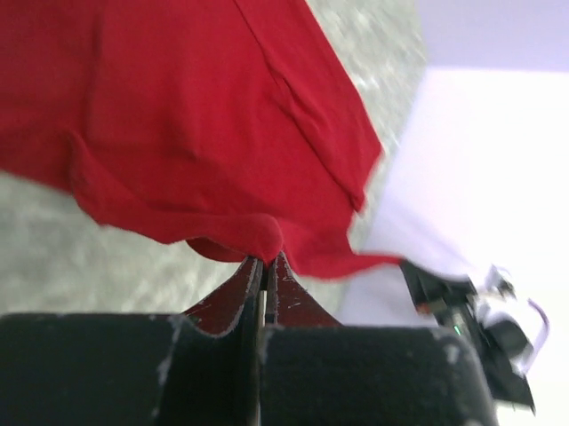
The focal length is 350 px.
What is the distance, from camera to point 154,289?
338 mm

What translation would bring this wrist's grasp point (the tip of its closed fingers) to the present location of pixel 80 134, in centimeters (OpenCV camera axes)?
(-13.2, -7.3, 8.5)

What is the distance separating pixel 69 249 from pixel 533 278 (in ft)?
2.560

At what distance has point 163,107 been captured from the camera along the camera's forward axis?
0.887ft

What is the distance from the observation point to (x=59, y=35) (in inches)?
8.20

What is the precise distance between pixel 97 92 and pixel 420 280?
1.813 ft

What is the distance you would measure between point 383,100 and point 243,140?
420 mm

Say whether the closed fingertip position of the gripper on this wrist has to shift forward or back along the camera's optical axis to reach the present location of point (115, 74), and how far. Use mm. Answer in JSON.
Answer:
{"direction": "forward", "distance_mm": 88}

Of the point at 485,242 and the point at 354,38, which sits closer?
the point at 354,38

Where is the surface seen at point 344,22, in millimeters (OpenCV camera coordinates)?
(85, -269, 481)

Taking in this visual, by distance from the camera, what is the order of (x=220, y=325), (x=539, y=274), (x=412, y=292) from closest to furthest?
(x=220, y=325), (x=412, y=292), (x=539, y=274)

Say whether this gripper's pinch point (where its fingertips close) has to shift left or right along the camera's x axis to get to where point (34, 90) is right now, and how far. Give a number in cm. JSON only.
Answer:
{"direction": "left", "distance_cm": 14.2}

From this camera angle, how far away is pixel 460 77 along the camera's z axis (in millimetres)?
820

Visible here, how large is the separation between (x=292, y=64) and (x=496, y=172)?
568 mm

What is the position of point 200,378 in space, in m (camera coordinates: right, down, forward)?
(-0.012, 0.023, 0.048)

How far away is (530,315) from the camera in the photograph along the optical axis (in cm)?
66.4

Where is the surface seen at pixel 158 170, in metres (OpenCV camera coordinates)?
(-0.104, -0.037, 0.290)

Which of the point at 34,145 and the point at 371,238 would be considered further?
the point at 371,238

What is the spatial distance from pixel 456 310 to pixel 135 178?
0.530 meters

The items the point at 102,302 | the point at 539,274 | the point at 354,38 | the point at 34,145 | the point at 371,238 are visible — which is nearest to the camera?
the point at 34,145

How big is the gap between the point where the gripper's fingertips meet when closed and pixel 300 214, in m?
0.372

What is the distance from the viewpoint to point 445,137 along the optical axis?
2.647 ft

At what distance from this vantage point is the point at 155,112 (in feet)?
0.873

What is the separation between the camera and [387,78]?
2.174 feet

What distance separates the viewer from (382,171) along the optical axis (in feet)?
2.600

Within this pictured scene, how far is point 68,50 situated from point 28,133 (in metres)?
0.057

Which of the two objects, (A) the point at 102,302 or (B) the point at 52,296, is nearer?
(B) the point at 52,296
